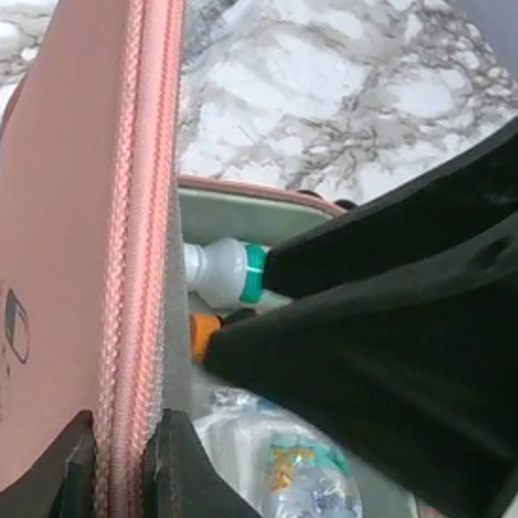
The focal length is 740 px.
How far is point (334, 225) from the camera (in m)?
0.214
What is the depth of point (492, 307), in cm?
14.9
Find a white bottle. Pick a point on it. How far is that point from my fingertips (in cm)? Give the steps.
Where the fingertips would meet: pixel (127, 427), depth ≈ 14.9 cm
White bottle: pixel (225, 270), depth ≈ 45.4 cm
Ahead = object depth - fingertip depth = 45.4 - 14.9 = 30.5 cm
Right of the fingertips ≈ 4.5 cm
Down from the fingertips ≈ -5.9 cm
Straight-line distance = sqrt(ahead^2 + right^2 + down^2) = sqrt(30.5^2 + 4.5^2 + (-5.9)^2) = 31.4 cm
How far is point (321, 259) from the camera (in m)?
0.218
